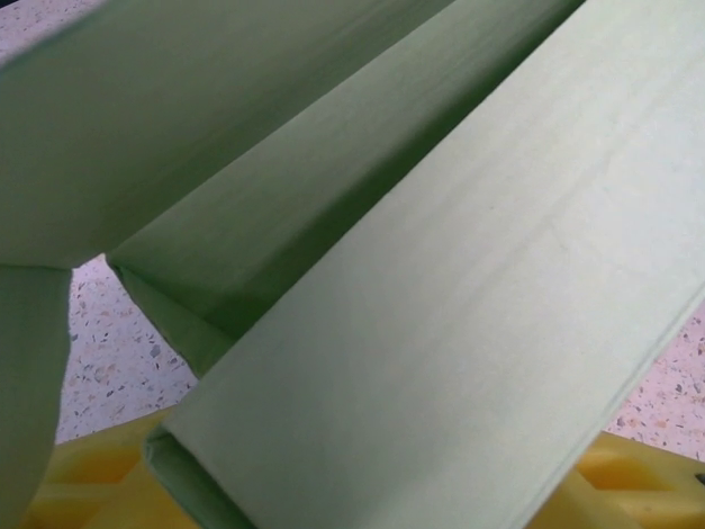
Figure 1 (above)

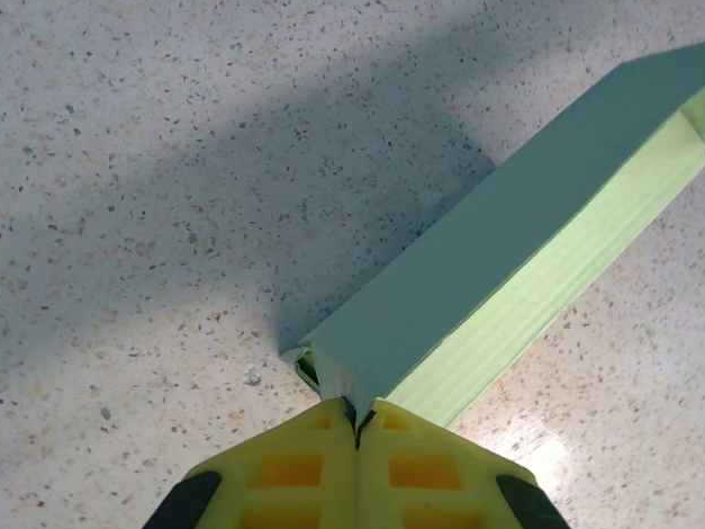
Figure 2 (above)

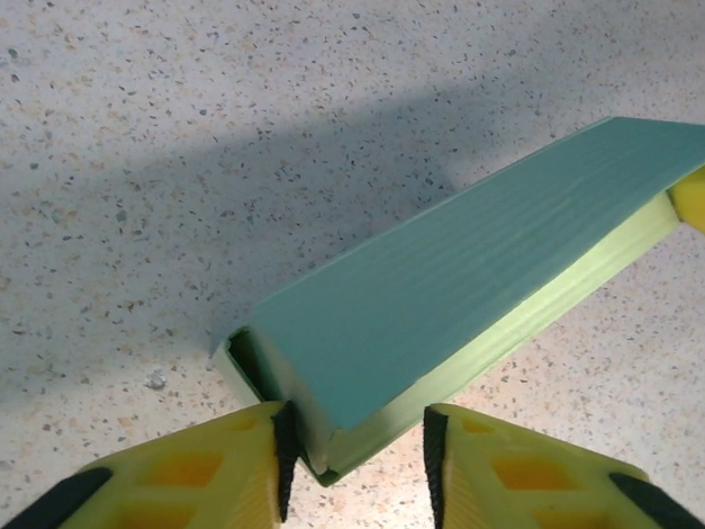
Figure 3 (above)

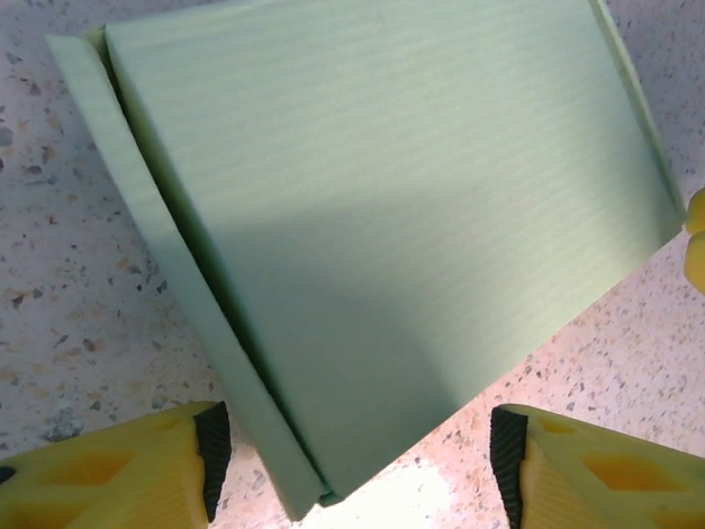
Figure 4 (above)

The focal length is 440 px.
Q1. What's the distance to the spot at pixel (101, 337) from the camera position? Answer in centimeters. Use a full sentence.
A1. The distance from the camera to the spot at pixel (101, 337) is 10.9 cm.

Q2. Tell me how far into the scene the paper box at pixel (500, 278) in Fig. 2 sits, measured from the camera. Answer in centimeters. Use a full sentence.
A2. The depth of the paper box at pixel (500, 278) in Fig. 2 is 11.6 cm.

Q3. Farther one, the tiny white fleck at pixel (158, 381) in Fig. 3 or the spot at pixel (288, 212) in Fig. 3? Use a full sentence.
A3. Ranking the tiny white fleck at pixel (158, 381) in Fig. 3 and the spot at pixel (288, 212) in Fig. 3 by depth, the farther comes out as the spot at pixel (288, 212) in Fig. 3.

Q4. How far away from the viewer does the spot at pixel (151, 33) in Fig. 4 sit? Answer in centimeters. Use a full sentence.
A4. From where the picture was taken, the spot at pixel (151, 33) in Fig. 4 is about 8.1 cm away.

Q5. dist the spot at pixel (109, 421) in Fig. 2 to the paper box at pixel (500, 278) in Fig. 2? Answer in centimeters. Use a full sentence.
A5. As the crow flies, the spot at pixel (109, 421) in Fig. 2 to the paper box at pixel (500, 278) in Fig. 2 is 17.5 cm.

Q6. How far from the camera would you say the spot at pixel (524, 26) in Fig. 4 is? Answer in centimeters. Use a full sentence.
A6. The camera's distance to the spot at pixel (524, 26) in Fig. 4 comes out to 12.2 cm.

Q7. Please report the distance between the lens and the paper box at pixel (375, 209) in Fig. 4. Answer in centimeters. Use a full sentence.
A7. Measured from the camera, the paper box at pixel (375, 209) in Fig. 4 is 9.6 cm away.

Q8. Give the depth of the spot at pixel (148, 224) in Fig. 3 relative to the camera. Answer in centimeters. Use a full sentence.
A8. From the look of it, the spot at pixel (148, 224) in Fig. 3 is 19.0 cm from the camera.

